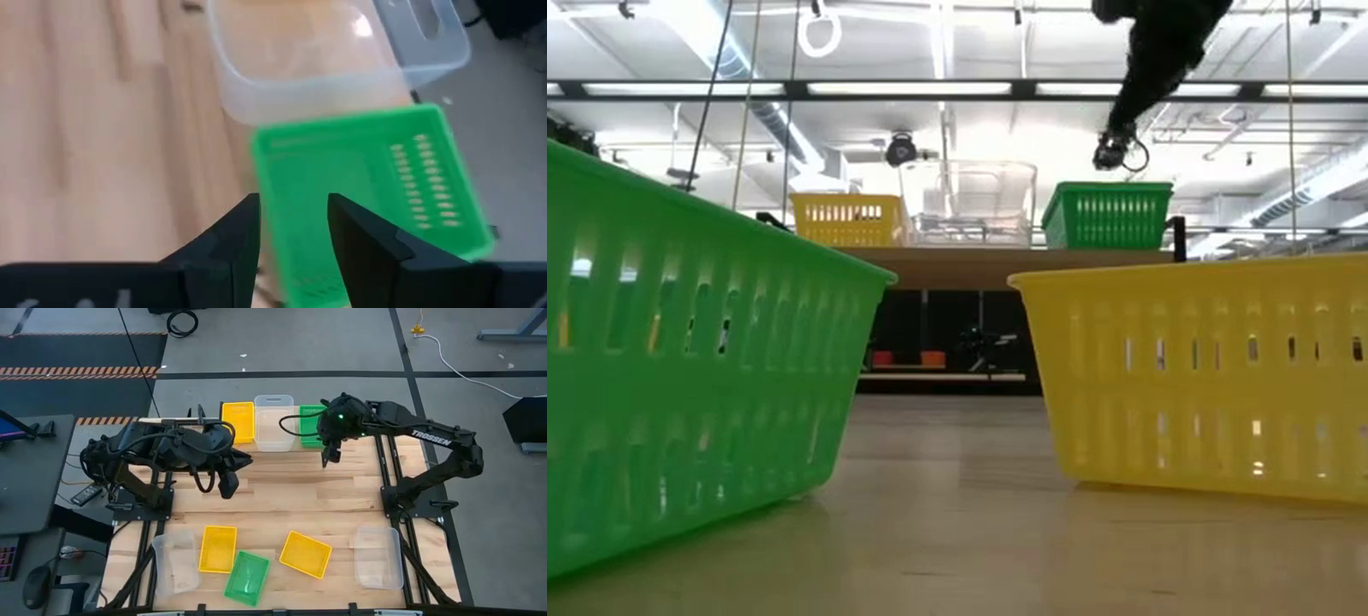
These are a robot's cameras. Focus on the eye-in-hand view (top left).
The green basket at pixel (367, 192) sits 15.3cm from the gripper's fingertips.
